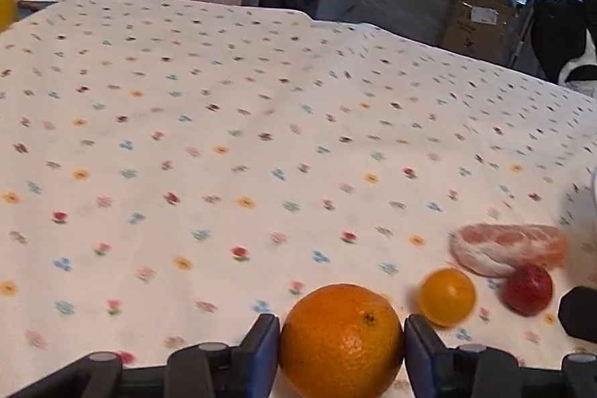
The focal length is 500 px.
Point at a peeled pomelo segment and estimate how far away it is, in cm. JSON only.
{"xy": [489, 250], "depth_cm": 24.0}
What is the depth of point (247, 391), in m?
0.102
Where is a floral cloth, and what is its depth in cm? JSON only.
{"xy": [138, 178], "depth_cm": 23.4}
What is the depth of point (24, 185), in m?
0.199
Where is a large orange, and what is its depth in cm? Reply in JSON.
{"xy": [340, 347], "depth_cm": 13.4}
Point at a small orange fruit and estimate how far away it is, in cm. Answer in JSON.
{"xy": [444, 299], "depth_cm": 20.5}
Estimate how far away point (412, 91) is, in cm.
38.9
